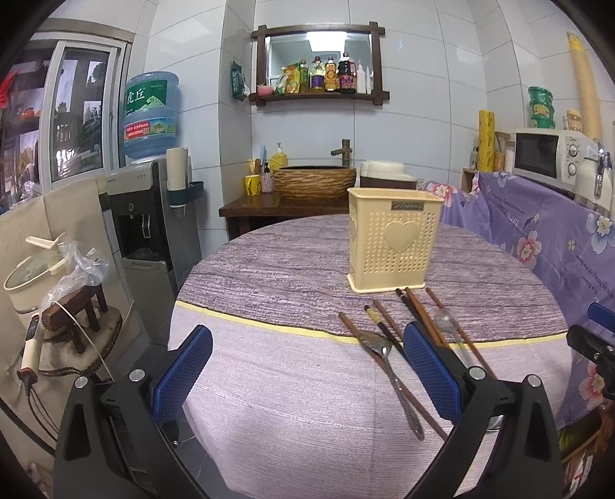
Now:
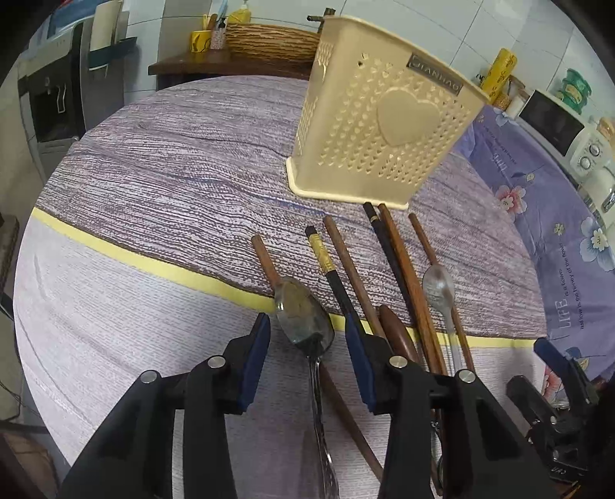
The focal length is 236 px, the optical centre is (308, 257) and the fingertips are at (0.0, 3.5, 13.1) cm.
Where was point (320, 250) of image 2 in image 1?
[373, 315]
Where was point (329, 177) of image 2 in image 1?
[372, 279]
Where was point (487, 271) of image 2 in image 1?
[492, 305]
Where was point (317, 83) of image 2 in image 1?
[353, 231]
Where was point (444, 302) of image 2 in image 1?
[452, 327]
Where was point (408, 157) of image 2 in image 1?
[411, 255]
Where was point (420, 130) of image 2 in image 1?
[411, 238]
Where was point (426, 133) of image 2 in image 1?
[415, 238]
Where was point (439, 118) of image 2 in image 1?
[419, 227]
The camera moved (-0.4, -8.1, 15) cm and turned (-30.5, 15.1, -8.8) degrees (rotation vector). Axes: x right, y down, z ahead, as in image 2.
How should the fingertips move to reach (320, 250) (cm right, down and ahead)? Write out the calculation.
Same point in image 1: (373, 315)
Lens distortion: too large to triangulate
Depth ≈ 17.0 cm
Right of the camera = (x - centre x) * depth / focal length = (320 - 308) * 17.0 / 236 = 0.9 cm
Down from the camera = (y - centre y) * depth / focal length = (250 - 257) * 17.0 / 236 = -0.5 cm
Offset = (right, down, depth) - fingertips = (0.9, -0.5, 17.0) - (0.0, 3.5, 13.1) = (0.9, -4.0, 3.9) cm
Between the fingers? no
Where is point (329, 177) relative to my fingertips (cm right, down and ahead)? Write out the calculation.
Same point in image 1: (372, 279)
Lens distortion: too large to triangulate
Depth ≈ 19.3 cm
Right of the camera ≈ 1.8 cm
Down from the camera ≈ -6.9 cm
Offset = (right, down, depth) - fingertips = (1.8, -6.9, 19.3) - (0.0, 3.5, 13.1) = (1.8, -10.4, 6.2) cm
Between the fingers? no
